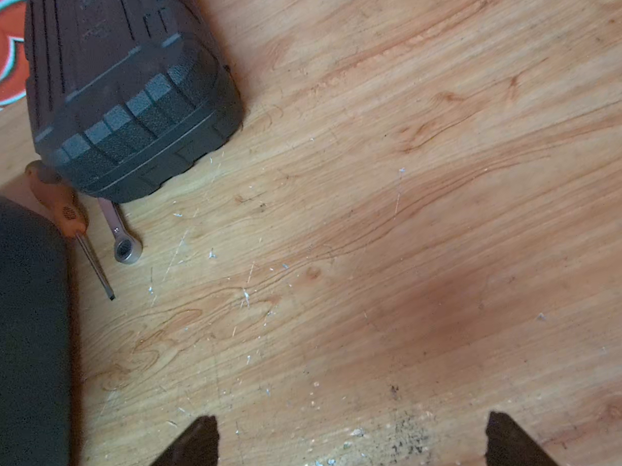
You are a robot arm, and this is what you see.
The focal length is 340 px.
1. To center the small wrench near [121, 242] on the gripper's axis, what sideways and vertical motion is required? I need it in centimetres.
Move the gripper 17.9 cm to the left and 3.0 cm down.
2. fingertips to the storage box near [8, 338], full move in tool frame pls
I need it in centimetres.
The TCP reaches the storage box near [8, 338] after a tool-frame translation of 19.8 cm to the left, 4.6 cm down and 8.6 cm forward.
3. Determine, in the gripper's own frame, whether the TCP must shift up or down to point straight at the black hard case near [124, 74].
You'd move up.
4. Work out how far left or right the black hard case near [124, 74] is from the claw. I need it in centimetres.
Roughly 15.4 cm to the left.
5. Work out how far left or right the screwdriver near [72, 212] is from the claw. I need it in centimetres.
Roughly 23.5 cm to the left.
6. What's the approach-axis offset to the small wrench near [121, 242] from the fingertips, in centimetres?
That'd be 16.7 cm.
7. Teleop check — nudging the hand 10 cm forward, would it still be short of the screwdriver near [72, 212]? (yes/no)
Yes.
